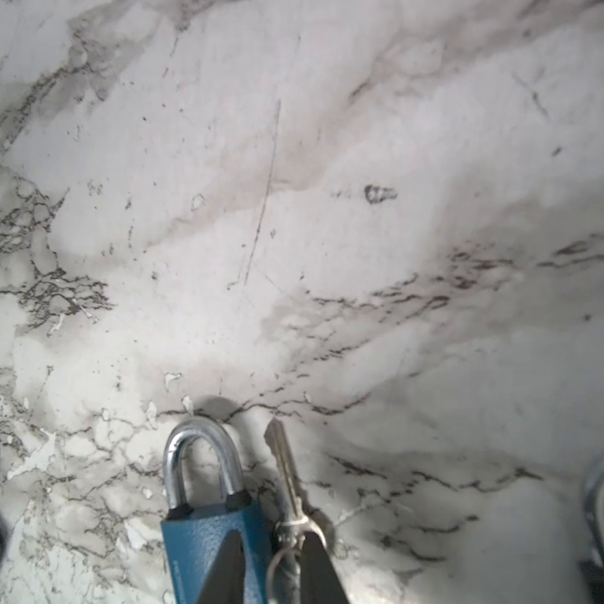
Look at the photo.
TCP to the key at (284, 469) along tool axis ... 27 mm.
